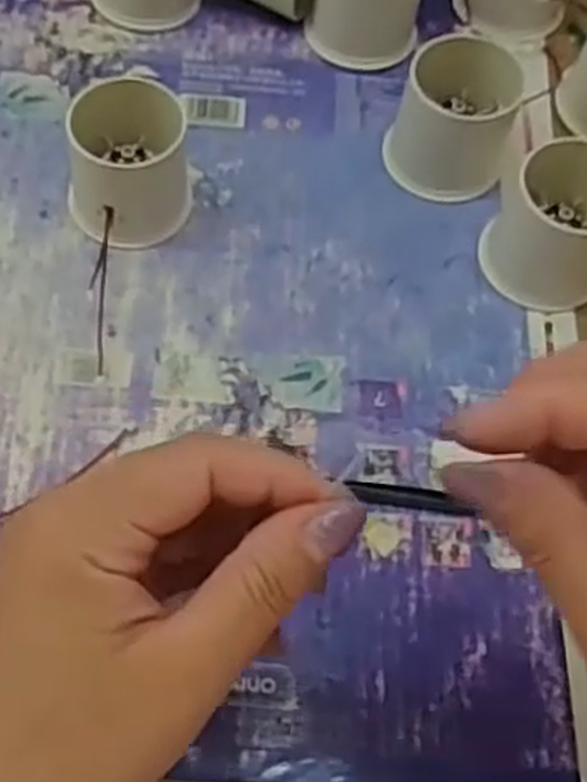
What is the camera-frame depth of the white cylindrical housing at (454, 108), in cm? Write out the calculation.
Edges: (480, 35), (429, 201)
True size parallel to the image plane ≈ 7.8 cm
Apparent size = √((480 − 429)² + (201 − 35)²) = 174 px
Focal length ≈ 940 px
Depth = focal length × true size / apparent size = 940 × 7.8 / 174 = 42.1 cm
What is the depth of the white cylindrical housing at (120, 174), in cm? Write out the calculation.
Edges: (128, 77), (128, 249)
True size parallel to the image plane ≈ 7.6 cm
Apparent size = 249 − 77 = 172 px
Depth = focal length × true size / apparent size = 940 × 7.6 / 172 = 41.5 cm
